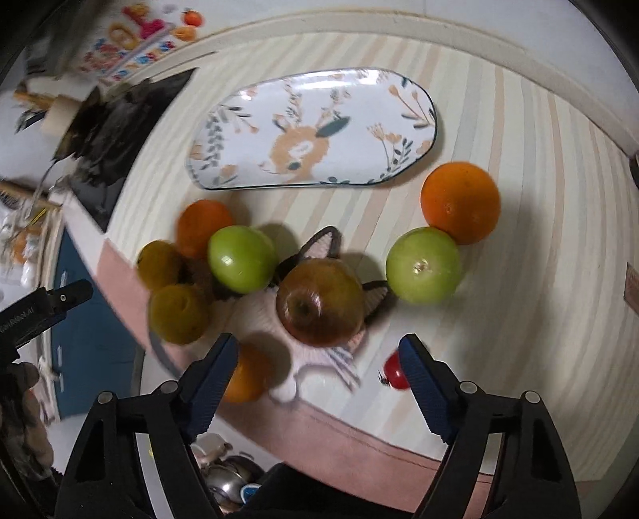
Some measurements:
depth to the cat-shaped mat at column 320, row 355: 20 cm
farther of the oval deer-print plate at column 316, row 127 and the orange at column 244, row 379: The oval deer-print plate
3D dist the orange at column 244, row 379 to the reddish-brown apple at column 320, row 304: 9 cm
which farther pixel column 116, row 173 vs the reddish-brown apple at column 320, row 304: Pixel column 116, row 173
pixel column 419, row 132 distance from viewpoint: 18 cm
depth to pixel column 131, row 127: 36 cm
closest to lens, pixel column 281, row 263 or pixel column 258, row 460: Pixel column 281, row 263
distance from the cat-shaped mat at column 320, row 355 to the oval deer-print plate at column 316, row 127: 22 cm
